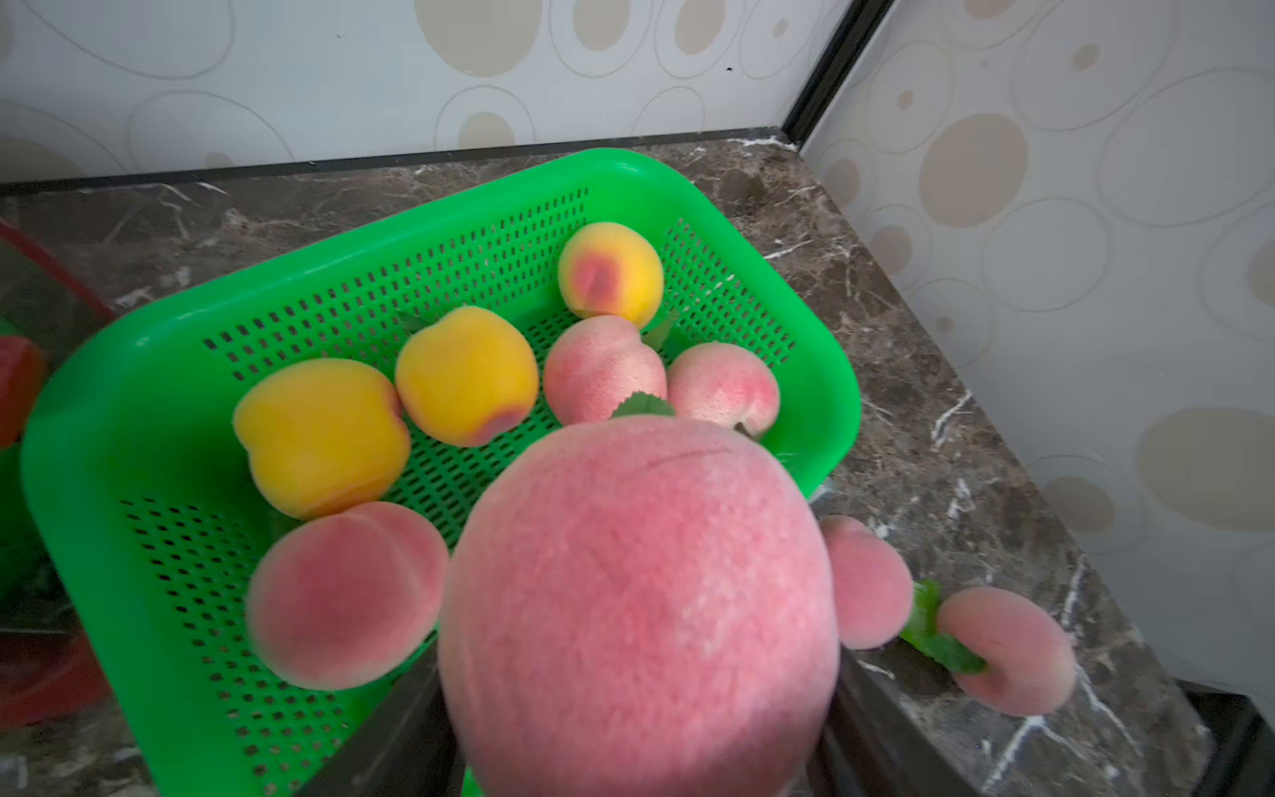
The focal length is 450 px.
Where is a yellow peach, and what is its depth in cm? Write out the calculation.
Position in the image: (467, 374)
Edges: (409, 414), (526, 342)
Span in pixels = sqrt((526 - 409)^2 + (414 - 342)^2) = 137 px
True span ≈ 7.7 cm
Distance = focal length * true span / span in pixels = 450 * 7.7 / 137 = 25.3 cm
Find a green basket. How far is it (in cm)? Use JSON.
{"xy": [157, 524], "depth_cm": 19.2}
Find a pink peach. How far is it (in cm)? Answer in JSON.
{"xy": [347, 582], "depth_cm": 18.8}
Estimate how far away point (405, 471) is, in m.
0.29
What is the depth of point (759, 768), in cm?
6.1
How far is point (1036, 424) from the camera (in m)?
0.49
